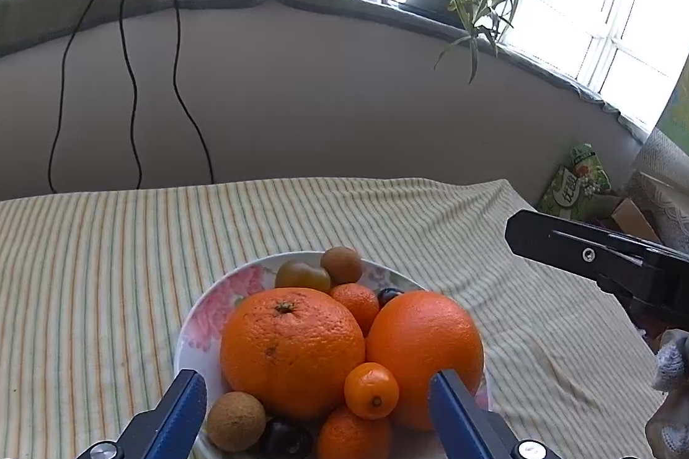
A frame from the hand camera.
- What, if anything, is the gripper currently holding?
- The gripper does not appear to be holding anything.
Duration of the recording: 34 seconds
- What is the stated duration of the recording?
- 34 seconds
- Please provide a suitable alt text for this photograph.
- A floral dish of assorted round fruit rests on a striped cloth in front of a robotic gripper.
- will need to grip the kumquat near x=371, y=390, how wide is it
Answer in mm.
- 24 mm
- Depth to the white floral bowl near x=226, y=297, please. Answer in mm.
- 222 mm
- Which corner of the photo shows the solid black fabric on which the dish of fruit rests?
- The fabric is pale and striped, not solid black.
